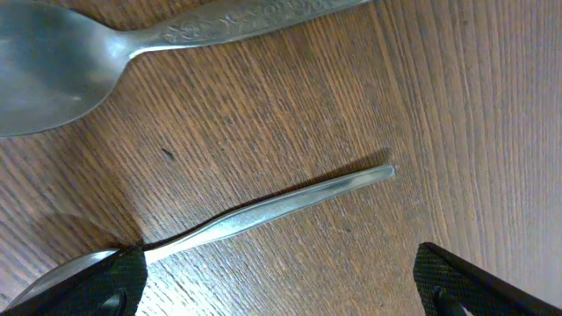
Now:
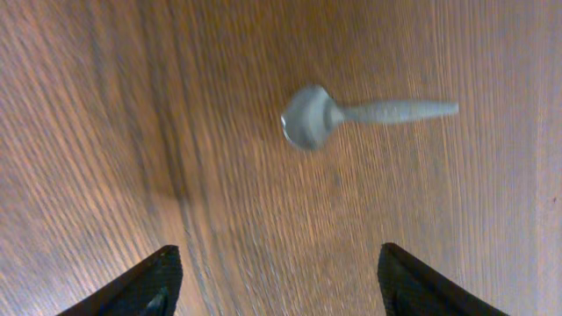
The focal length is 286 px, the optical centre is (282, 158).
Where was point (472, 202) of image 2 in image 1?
[454, 138]
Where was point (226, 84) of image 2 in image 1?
out of view
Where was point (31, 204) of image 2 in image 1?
out of view
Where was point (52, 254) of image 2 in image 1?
out of view
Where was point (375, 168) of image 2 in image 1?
[242, 121]
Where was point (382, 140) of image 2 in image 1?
[244, 72]
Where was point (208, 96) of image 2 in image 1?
out of view
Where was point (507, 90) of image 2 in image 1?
out of view
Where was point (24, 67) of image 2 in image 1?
out of view
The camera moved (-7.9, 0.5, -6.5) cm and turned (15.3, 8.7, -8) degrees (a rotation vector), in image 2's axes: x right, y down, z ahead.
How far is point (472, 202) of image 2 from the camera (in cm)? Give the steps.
Match in image 1: (454, 138)
Lens distortion: small
Without the rotation = (454, 138) rotated by (-15.3, -8.7, 8) degrees = (399, 234)
Disparity in x = 399 - 472 = -73 px
Pixels from centre = 399 - 282 = 117 px
Depth = (focal length * move right - pixels from centre * move ahead) / disparity = (286 * (-7.9) - 117 * (-6.5)) / (-73) = (-2259.4 - (-760.5)) / (-73) = -1498.9 / (-73) = 20.5 cm
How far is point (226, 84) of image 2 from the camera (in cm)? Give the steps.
Match in image 1: out of view, so can't triangulate
Depth: about 11.8 cm
